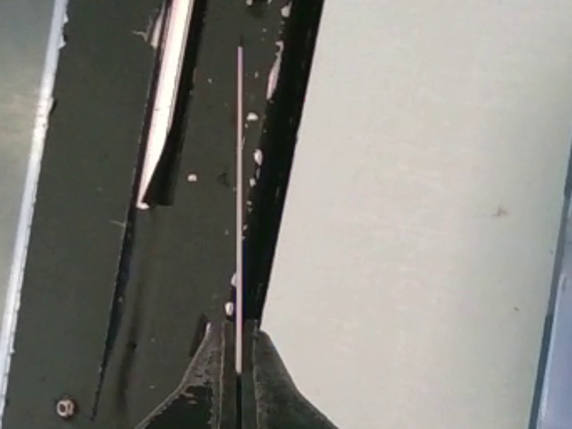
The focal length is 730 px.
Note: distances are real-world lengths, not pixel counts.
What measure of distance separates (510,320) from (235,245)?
0.387 ft

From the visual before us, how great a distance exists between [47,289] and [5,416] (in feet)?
0.237

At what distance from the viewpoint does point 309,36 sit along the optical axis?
1.027ft

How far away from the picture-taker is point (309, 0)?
0.314 meters

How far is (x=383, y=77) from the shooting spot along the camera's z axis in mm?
297

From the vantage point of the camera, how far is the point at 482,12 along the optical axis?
28.3cm

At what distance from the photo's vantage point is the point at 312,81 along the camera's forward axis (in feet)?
1.013

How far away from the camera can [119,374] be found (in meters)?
0.333

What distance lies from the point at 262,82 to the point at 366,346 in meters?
0.120

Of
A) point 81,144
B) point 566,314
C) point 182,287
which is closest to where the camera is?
point 566,314

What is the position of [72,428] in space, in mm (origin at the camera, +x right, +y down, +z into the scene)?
(-104, 104, 340)

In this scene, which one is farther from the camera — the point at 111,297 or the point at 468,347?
the point at 111,297

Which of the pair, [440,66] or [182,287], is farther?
[182,287]

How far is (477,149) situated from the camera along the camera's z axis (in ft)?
0.919

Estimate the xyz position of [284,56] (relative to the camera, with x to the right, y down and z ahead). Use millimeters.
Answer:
(-1, -67, 315)

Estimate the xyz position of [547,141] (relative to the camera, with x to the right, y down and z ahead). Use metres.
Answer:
(0.094, -0.026, 0.270)

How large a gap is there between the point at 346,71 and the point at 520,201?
8.8 centimetres

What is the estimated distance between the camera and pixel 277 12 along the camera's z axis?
0.315m

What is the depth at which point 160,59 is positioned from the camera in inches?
13.24

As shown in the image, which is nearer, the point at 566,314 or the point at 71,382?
the point at 566,314

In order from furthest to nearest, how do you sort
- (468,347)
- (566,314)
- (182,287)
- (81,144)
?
(81,144), (182,287), (468,347), (566,314)

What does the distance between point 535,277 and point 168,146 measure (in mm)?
168

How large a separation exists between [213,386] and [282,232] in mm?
202
